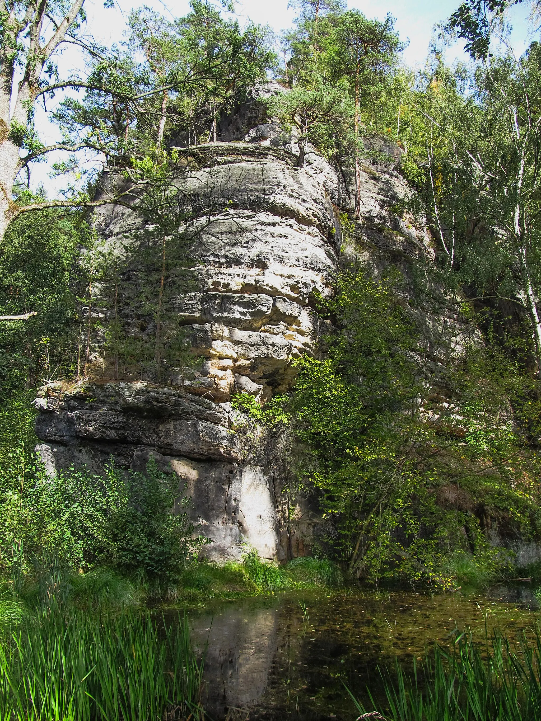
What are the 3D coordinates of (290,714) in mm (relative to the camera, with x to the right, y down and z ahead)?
(166, 2905, 3916)

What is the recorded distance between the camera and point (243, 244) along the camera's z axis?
13.0 metres

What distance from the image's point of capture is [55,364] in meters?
16.5

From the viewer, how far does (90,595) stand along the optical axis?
241 inches

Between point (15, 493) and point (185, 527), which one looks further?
point (185, 527)

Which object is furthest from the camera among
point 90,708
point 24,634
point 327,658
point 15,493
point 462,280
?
point 462,280

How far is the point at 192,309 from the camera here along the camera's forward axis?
1250 cm

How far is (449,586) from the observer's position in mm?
8789

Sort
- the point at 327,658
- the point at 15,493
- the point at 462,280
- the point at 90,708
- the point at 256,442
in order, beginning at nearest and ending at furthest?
1. the point at 90,708
2. the point at 327,658
3. the point at 15,493
4. the point at 256,442
5. the point at 462,280

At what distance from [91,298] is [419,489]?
8.60 meters

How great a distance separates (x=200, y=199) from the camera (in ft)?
43.7

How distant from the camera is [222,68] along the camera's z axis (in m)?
9.54

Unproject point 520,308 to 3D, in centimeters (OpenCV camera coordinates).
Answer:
(1033, -214, 1972)

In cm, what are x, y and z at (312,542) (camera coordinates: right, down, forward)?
(100, 432, 1135)

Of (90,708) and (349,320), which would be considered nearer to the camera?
(90,708)

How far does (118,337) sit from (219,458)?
3.85 metres

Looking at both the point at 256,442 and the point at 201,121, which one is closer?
the point at 256,442

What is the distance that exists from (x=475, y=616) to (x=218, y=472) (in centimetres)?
552

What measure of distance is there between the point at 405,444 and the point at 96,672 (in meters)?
7.92

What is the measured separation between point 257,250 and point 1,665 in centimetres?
1112

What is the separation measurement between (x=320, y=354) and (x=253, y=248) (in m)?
3.45

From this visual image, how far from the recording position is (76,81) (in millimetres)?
7090

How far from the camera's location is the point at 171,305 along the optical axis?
1246 cm
